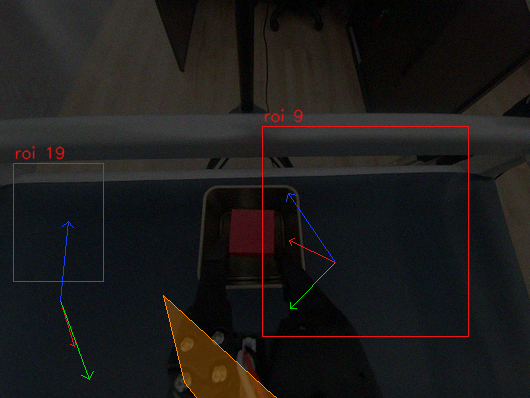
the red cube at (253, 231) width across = 32 mm
